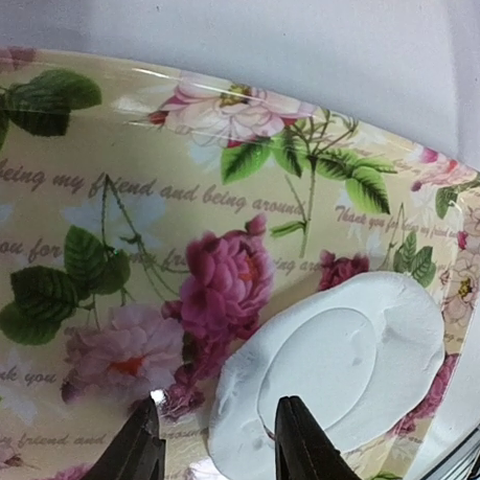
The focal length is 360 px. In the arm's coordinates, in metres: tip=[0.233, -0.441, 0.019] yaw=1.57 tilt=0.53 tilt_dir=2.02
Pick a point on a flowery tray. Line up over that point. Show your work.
Flowery tray: pixel (110, 216)
Spot straight below the gripper: (213, 399)
Offset right in the image: about -0.023 m
Offset up in the image: about 0.057 m
Image right, in the arm's axes = (cos(yaw), sin(yaw)) = (cos(1.57), sin(1.57)) = (0.001, 1.000)
Image up, in the arm's axes = (-sin(yaw), cos(yaw)) = (-1.000, 0.001)
Move = offset right * image right + offset up * image up = -0.023 * (0.001, 1.000) + 0.057 * (-1.000, 0.001) = (-0.057, -0.023) m
New position = tip + move = (0.233, -0.441) + (-0.057, -0.023) = (0.176, -0.464) m
Length of the move = sqrt((-0.057)^2 + (-0.023)^2) = 0.061 m
Already lined up (within 0.02 m)? 0.061 >= 0.02, so no
